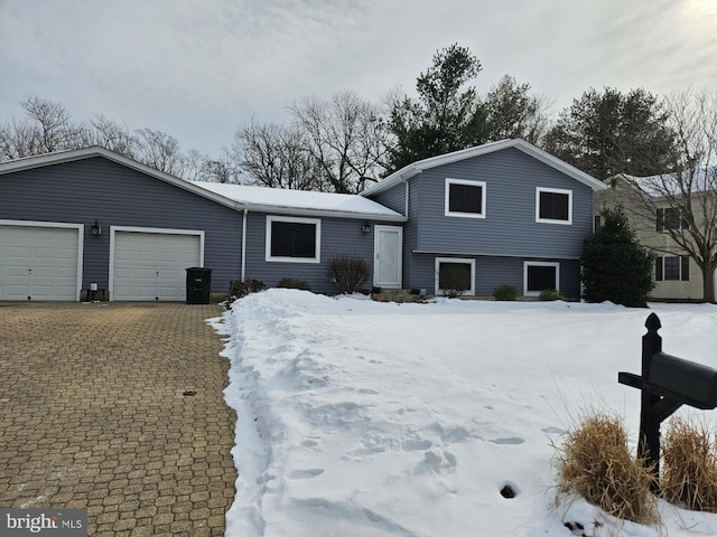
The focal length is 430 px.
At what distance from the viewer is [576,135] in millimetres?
28578

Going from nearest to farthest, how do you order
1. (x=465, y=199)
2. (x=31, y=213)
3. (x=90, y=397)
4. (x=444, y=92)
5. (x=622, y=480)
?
(x=622, y=480) → (x=90, y=397) → (x=31, y=213) → (x=465, y=199) → (x=444, y=92)

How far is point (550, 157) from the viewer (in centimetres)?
1587

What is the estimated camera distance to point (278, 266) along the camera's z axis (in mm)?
14273

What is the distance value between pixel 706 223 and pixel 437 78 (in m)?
15.6

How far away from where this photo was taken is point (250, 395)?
4.21 meters

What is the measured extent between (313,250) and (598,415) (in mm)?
12522

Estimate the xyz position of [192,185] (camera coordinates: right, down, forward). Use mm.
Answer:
(-5165, -2591, 13414)

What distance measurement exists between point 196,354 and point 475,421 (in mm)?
4127

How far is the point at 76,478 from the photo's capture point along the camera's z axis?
2744 millimetres

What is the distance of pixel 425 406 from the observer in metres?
3.38

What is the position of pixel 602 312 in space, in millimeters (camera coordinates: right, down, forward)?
(7031, 1277, 12469)

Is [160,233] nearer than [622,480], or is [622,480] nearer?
[622,480]

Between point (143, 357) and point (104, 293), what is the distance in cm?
830

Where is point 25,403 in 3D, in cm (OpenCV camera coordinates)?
(-304, 123, 394)

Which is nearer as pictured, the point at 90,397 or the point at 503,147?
the point at 90,397

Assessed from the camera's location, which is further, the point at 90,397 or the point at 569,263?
the point at 569,263

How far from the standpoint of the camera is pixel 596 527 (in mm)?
2045

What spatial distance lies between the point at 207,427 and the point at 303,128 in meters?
28.2

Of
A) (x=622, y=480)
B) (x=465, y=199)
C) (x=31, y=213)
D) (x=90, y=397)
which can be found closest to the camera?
(x=622, y=480)

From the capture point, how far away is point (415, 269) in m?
15.3

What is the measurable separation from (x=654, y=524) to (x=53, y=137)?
99.8ft

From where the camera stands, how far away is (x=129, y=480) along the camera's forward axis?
9.02 ft
